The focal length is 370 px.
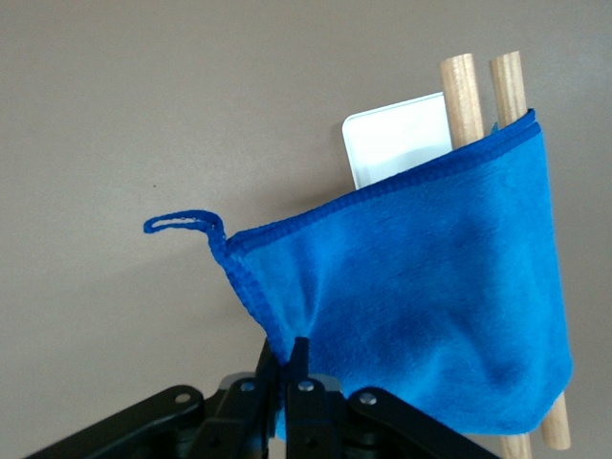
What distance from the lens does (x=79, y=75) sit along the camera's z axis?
0.29m

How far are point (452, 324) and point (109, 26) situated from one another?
1.053 feet

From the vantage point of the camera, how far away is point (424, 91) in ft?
0.99

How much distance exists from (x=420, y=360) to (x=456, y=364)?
0.72 inches

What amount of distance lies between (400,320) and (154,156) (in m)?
0.23

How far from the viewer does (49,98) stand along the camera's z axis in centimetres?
28.8

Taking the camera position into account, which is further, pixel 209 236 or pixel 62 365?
pixel 62 365

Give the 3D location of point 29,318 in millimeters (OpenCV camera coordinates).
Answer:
(-233, 71, 306)

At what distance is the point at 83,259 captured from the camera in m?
0.30

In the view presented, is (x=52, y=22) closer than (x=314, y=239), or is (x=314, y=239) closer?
(x=314, y=239)

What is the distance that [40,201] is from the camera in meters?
0.30

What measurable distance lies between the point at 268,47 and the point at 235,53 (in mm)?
26

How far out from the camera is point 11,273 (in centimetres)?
30.1

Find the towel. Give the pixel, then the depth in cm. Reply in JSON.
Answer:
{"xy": [430, 297], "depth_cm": 16.9}

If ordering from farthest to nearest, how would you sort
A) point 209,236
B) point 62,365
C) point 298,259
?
point 62,365 → point 298,259 → point 209,236

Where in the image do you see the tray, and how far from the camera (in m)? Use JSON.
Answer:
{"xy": [397, 140], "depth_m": 0.298}

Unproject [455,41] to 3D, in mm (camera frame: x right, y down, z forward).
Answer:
(120, -157, 300)

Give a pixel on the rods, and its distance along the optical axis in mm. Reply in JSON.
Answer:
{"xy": [462, 91], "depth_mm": 168}

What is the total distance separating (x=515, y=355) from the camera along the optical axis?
168mm

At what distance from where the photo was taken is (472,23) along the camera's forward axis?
29.9 cm
